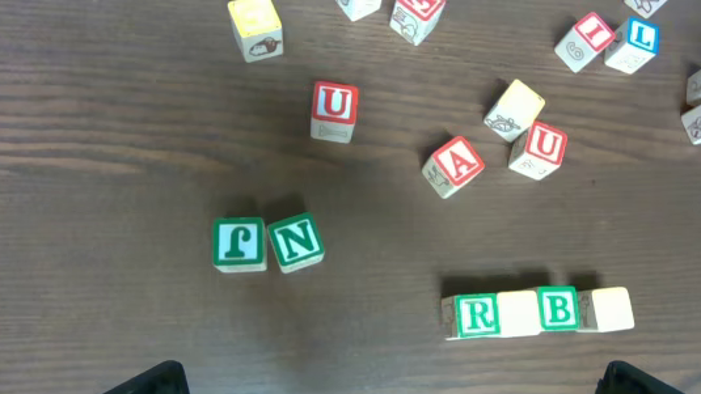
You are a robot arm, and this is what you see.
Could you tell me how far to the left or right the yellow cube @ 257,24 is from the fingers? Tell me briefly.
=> 9.2 cm to the left, approximately.
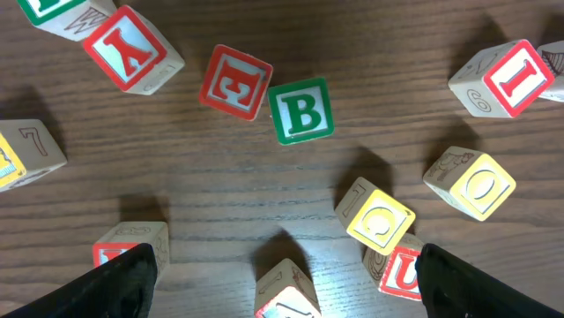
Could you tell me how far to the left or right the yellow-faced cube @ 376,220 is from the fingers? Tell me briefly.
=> 5.2 cm to the right, approximately.
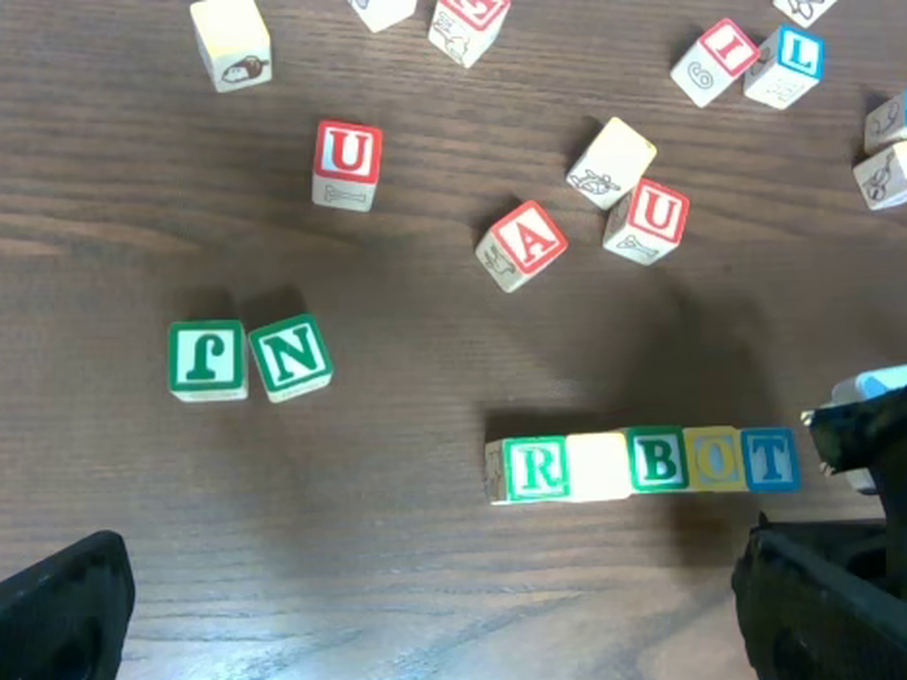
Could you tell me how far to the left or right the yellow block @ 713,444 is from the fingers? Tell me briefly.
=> 13.5 cm to the right, approximately.
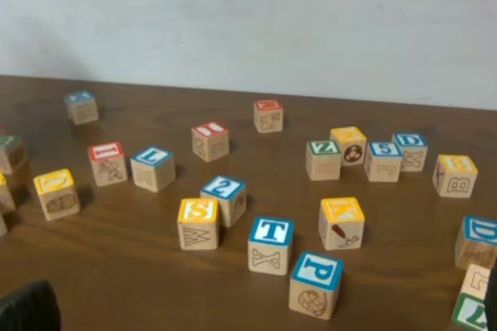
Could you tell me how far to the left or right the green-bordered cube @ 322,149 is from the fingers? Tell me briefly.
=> 4.9 cm to the right, approximately.
